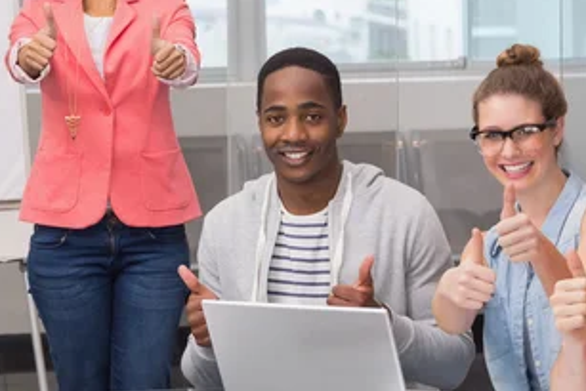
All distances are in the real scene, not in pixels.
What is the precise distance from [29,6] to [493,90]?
1.23m

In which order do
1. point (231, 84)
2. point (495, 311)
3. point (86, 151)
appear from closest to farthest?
1. point (495, 311)
2. point (86, 151)
3. point (231, 84)

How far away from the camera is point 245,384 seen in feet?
7.43

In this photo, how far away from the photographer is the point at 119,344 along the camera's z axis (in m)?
3.23

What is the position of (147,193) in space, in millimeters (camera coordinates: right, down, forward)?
(-321, -4, 3264)

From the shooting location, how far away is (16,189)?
14.6 ft

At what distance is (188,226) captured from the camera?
223 inches

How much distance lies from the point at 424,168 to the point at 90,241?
2077 millimetres

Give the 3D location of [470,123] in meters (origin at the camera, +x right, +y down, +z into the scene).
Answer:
(0.61, -0.25, 5.08)

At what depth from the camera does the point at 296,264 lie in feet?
9.12

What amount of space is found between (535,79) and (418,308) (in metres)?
0.48

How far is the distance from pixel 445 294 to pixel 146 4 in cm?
122

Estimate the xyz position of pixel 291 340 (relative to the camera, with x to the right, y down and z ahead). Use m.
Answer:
(0.00, 0.21, 2.17)

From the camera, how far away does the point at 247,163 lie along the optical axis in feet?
15.8

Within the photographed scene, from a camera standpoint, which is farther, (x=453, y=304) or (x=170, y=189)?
(x=170, y=189)

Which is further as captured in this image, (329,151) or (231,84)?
(231,84)

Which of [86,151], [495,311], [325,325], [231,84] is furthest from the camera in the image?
[231,84]

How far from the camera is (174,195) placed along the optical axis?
3.31 metres

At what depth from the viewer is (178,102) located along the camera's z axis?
565cm

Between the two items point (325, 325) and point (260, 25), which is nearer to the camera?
point (325, 325)

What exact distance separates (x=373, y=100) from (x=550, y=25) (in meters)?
0.63

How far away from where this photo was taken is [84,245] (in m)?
3.22

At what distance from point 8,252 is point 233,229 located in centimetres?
184
